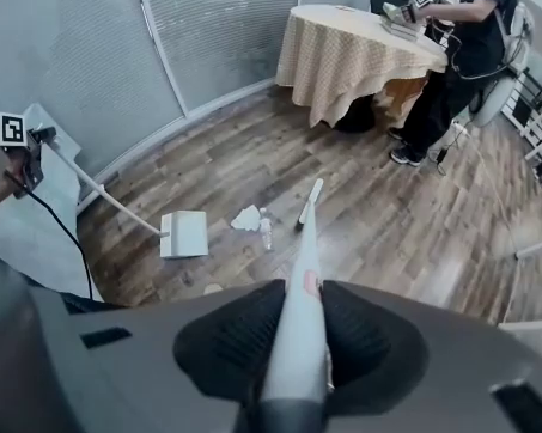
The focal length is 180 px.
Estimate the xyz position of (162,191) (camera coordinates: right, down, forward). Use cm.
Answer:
(-68.7, -13.5, 108.3)

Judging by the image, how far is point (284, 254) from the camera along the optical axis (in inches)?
35.52

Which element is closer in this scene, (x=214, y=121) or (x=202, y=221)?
(x=202, y=221)

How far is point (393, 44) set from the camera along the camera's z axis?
1.408ft

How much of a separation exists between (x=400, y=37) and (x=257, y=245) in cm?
130.2

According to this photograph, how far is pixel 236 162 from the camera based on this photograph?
1.125m

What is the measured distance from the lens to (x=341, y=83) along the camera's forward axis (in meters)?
0.664

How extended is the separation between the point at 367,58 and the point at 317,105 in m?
0.372

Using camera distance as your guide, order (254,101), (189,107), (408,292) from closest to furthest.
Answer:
(408,292) < (189,107) < (254,101)

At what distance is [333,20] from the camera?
0.525m

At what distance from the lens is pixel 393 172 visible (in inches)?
40.06

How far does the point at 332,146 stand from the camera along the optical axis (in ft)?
3.695

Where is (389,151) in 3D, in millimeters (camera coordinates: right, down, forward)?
(864, -468, 1086)

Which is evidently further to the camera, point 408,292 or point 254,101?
point 254,101

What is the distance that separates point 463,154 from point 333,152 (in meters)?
1.357

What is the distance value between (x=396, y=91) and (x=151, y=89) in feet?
6.000

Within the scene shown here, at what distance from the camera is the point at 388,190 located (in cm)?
97.2

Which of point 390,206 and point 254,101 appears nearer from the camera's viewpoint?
point 390,206

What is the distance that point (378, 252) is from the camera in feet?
2.790

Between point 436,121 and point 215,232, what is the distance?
1467 mm

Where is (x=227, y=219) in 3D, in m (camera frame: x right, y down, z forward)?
(-0.232, 0.018, 0.990)

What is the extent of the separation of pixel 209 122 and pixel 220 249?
967 mm

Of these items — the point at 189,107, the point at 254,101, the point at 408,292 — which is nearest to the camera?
the point at 408,292
